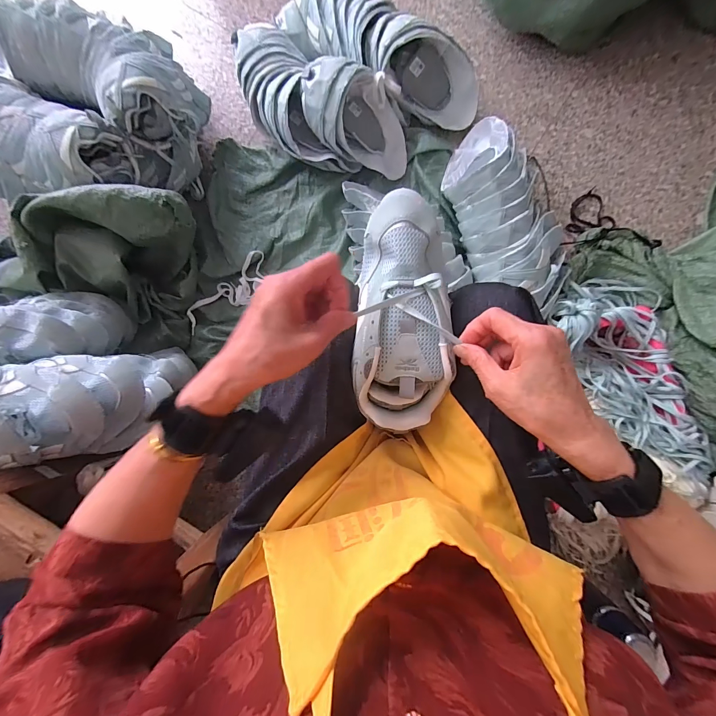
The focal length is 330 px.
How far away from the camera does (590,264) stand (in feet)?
2.409

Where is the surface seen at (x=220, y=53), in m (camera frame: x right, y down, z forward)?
(-0.366, -0.810, 0.886)

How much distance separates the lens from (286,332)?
0.258 metres

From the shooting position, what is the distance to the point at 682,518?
25.2 centimetres

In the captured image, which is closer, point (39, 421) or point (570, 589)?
point (570, 589)

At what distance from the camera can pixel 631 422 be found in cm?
64.4

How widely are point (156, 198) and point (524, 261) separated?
0.693m

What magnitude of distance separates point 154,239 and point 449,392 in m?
0.674

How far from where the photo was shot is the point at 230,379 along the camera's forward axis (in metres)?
0.248

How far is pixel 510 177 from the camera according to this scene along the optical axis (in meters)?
0.660

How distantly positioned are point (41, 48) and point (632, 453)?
1087mm

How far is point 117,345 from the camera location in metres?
0.726

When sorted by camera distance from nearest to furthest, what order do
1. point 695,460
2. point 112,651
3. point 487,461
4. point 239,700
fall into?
point 239,700
point 112,651
point 487,461
point 695,460

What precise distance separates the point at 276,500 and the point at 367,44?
0.929 meters

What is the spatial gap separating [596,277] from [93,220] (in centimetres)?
106.0

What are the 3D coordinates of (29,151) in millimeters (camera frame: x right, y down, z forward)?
(-604, -379, 612)

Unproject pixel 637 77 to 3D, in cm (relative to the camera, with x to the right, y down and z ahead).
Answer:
(69.1, -69.4, 82.5)

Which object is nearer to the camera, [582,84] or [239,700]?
[239,700]

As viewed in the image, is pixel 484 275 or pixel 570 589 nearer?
pixel 570 589

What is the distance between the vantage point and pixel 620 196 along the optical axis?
797mm

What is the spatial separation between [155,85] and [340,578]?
0.849 meters

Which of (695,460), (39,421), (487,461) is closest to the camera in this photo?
(487,461)

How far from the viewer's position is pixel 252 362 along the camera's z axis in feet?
0.816
